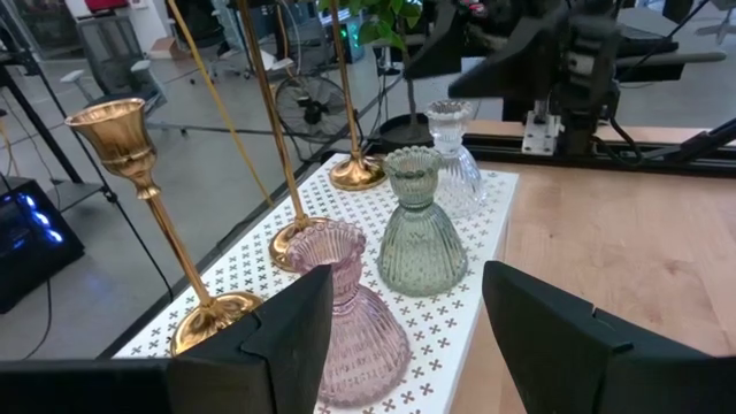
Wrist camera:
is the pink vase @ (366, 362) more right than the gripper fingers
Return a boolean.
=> False
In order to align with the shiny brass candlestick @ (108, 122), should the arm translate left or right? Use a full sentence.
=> To center on the shiny brass candlestick @ (108, 122), the arm must translate left.
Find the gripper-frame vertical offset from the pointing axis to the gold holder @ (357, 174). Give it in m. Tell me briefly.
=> It's 0.042 m down.
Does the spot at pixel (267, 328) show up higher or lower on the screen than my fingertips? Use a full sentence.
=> The spot at pixel (267, 328) is lower in the picture.
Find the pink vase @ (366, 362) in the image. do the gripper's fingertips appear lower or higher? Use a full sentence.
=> The gripper's fingertips are higher in the image.
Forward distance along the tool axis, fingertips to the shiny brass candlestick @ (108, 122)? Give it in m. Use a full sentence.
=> For the fingertips to be even with the shiny brass candlestick @ (108, 122), the arm must advance 0.064 m.
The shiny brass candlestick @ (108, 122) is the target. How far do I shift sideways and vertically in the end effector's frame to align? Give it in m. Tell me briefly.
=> It's 0.123 m to the left and 0.037 m up.
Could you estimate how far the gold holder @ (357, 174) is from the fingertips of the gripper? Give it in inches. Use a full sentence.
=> The distance separating the gold holder @ (357, 174) from the fingertips is 11.4 in.
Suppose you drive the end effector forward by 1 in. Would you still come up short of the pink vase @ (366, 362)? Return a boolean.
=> True
